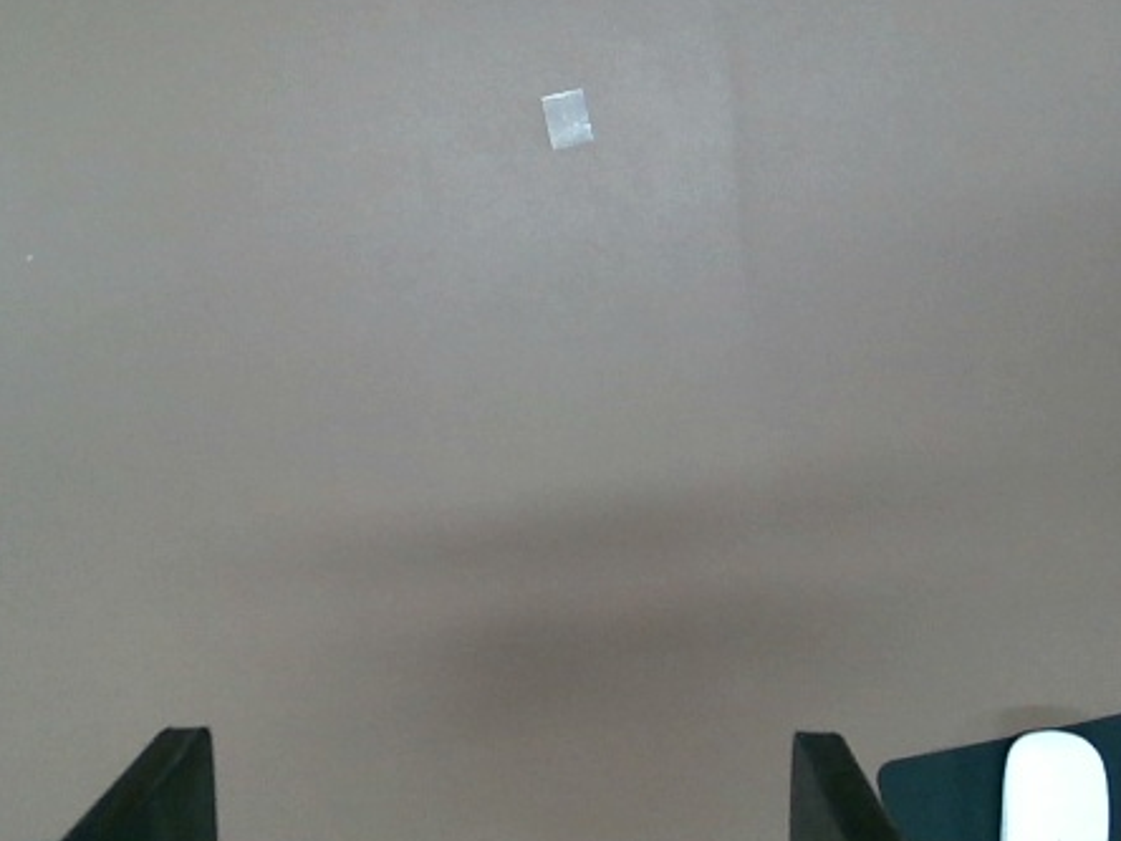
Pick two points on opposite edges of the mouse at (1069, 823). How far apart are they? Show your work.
True size ≈ 5.9 cm
Edges: (1001, 823), (1109, 823)
Size in pixels = 1109 − 1001 = 108 px
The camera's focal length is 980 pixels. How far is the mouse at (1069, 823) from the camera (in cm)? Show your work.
Distance from the camera = focal length × true size ÷ size in pixels = 980 × 5.9 ÷ 108 = 53.5 cm
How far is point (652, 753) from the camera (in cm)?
58.6
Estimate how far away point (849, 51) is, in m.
0.533
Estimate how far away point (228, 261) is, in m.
0.563
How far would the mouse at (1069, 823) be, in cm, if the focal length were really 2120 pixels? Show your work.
Distance from the camera = focal length × true size ÷ size in pixels = 2120 × 5.9 ÷ 108 = 115.8 cm
